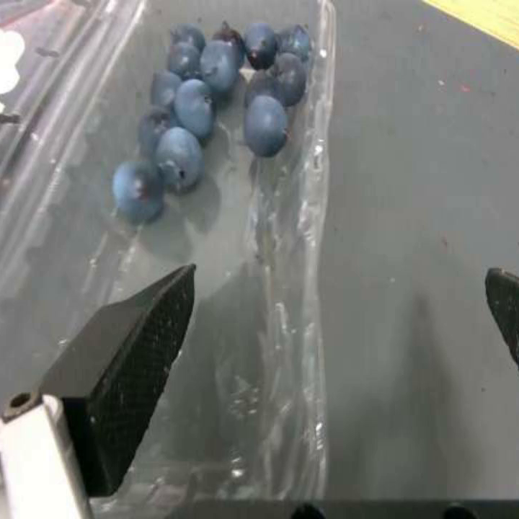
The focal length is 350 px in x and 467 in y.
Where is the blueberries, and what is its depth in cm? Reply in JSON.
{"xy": [207, 101], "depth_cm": 16.7}
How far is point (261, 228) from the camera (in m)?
0.160
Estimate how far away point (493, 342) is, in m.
0.149
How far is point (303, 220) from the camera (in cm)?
16.4
